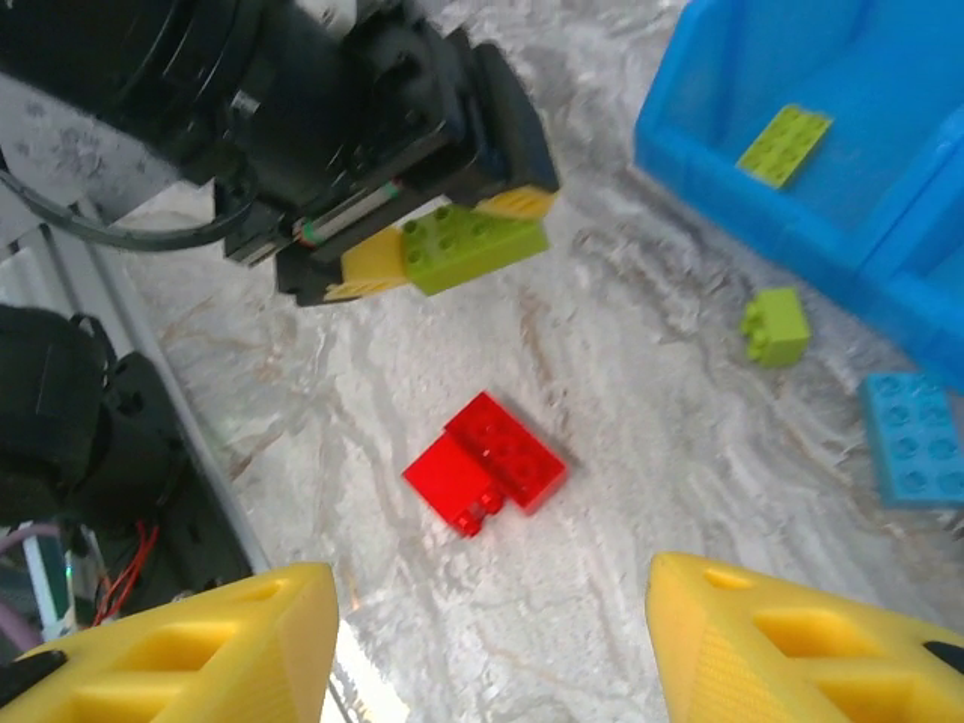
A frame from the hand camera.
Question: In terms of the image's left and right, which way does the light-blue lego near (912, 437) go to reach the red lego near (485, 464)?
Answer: left

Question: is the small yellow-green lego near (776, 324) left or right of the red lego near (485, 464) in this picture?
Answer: right

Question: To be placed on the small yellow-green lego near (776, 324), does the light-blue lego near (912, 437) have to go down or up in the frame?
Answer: up

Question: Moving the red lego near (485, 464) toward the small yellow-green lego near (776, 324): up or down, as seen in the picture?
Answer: up

